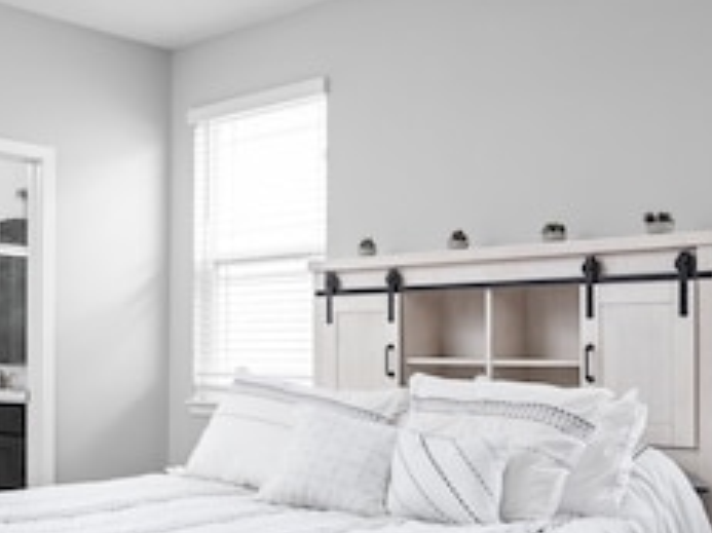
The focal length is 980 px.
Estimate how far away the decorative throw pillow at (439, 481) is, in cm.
263.7
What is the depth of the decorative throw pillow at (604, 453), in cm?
265.6
